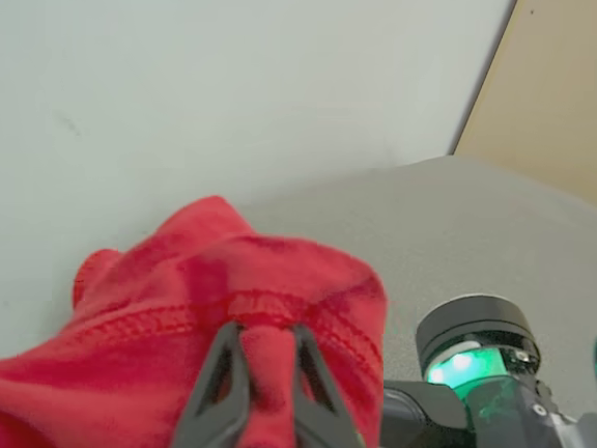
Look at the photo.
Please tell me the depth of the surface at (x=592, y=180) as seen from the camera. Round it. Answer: Approximately 1.33 m.
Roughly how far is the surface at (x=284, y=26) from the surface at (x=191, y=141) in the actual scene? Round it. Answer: Approximately 0.24 m.
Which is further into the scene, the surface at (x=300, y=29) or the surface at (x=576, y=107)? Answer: The surface at (x=576, y=107).
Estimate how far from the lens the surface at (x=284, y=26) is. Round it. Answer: Approximately 0.84 m.
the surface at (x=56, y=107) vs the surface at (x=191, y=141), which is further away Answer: The surface at (x=191, y=141).
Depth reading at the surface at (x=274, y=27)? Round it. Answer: Approximately 0.82 m.
